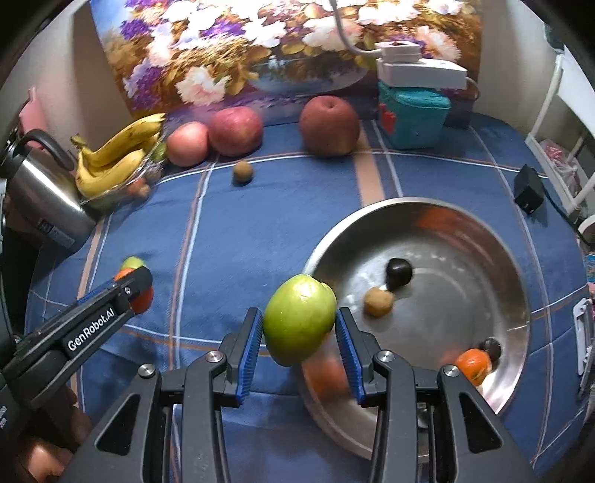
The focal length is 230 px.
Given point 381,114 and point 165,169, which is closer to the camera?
point 381,114

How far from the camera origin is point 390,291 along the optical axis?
0.625 feet

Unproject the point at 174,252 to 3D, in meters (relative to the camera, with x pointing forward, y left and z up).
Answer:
(0.240, 0.142, 0.004)

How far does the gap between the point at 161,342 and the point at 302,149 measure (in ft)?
0.93

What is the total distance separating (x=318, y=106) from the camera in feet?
0.71

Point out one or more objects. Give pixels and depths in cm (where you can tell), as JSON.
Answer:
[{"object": "green apple", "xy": [299, 320], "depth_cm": 10.9}, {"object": "orange fruit", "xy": [473, 366], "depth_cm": 12.5}, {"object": "small tan fruit", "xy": [378, 302], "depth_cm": 16.9}, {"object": "dark round fruit", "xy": [398, 271], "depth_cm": 17.7}, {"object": "teal box", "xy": [412, 118], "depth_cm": 21.1}, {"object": "steel bowl", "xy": [502, 261]}]

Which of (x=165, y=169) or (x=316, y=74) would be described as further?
(x=165, y=169)

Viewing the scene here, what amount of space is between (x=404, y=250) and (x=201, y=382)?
199mm

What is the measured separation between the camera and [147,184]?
10.90 inches

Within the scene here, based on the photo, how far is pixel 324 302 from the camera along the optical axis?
0.370 feet

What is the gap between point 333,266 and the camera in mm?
188

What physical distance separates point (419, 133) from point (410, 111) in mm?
39

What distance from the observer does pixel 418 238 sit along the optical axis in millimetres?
200

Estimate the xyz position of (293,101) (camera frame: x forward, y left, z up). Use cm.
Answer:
(27.9, 0.4, 22.5)

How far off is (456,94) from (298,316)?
15.49 inches

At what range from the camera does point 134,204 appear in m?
0.29

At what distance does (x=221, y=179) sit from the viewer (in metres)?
0.27

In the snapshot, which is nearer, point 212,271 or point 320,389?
point 320,389
